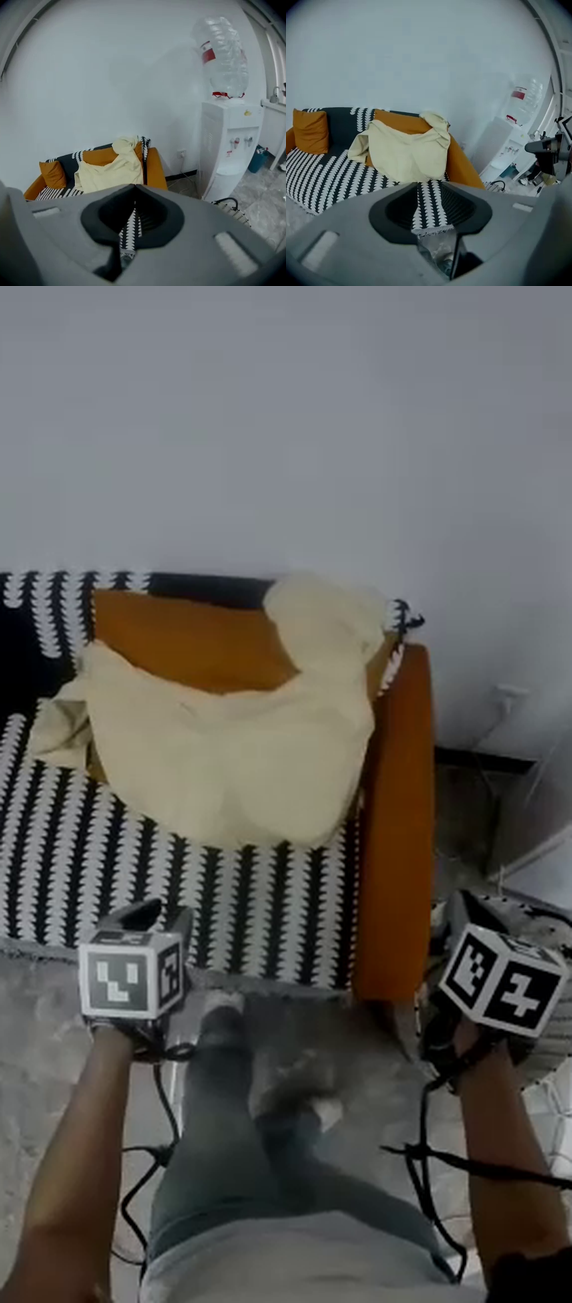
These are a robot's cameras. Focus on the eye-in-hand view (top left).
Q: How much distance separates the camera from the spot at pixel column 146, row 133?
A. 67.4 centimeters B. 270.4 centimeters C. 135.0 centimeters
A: A
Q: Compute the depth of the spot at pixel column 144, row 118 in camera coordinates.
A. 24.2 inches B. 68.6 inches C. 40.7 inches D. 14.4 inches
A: A
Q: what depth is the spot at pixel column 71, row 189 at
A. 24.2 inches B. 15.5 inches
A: A
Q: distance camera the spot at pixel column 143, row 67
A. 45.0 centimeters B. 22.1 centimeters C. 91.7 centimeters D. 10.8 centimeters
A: A
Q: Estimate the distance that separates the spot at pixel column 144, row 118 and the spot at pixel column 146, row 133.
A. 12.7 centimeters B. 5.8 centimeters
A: A
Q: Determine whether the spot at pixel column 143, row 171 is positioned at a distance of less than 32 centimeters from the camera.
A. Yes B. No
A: B
